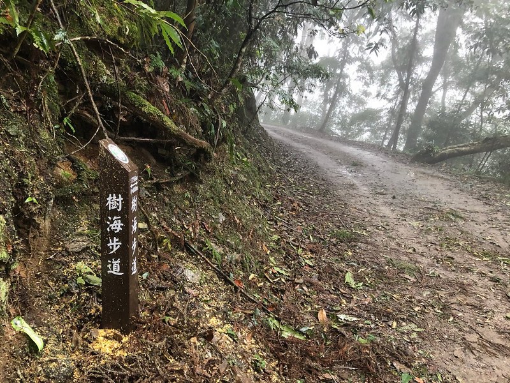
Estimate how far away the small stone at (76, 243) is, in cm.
254.5
